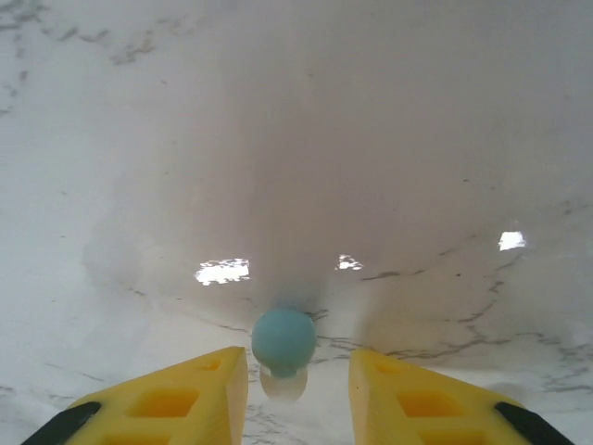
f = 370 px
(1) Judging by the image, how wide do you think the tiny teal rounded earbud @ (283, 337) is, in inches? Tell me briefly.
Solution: Width-wise, the tiny teal rounded earbud @ (283, 337) comes in at 0.6 inches.
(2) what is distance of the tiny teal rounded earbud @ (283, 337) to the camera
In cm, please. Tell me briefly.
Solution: The distance between the lens and the tiny teal rounded earbud @ (283, 337) is 9.0 centimetres.
